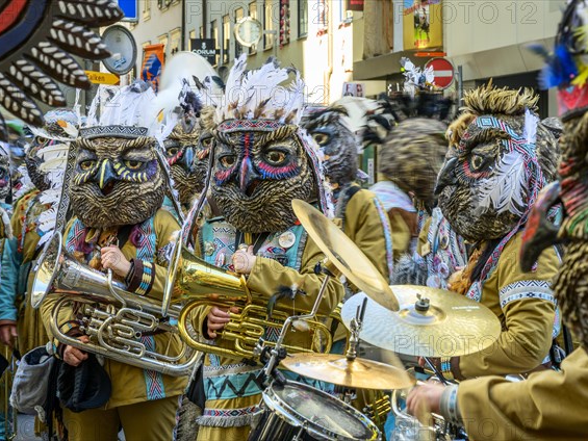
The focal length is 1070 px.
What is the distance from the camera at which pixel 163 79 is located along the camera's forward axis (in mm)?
9759

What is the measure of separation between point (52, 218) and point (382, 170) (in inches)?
89.5

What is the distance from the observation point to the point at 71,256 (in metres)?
5.78

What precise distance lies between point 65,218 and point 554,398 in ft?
12.9

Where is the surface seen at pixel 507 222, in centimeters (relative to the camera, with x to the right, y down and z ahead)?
(95, 1, 477)

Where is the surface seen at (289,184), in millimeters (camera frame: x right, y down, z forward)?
(-21, -181, 5375)

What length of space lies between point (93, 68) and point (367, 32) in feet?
38.8

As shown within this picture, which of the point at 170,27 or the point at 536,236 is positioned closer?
the point at 536,236

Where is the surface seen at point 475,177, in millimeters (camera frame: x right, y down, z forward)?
(826, -197, 4876)

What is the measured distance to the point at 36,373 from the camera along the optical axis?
620 centimetres

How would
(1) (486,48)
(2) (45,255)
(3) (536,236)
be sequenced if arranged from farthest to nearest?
(1) (486,48) → (2) (45,255) → (3) (536,236)

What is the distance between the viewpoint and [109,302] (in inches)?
227

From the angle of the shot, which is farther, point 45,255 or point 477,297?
point 45,255

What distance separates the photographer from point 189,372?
5962 millimetres

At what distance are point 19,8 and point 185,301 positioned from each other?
2776mm

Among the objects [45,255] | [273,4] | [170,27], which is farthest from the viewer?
[170,27]

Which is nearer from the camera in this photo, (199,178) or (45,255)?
(45,255)

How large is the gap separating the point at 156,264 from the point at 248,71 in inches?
46.6

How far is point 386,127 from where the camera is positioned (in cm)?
768

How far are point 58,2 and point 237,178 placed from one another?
2.45 metres

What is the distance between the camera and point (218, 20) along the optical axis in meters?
29.0

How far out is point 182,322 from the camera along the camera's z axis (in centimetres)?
543

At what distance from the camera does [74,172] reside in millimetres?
6153
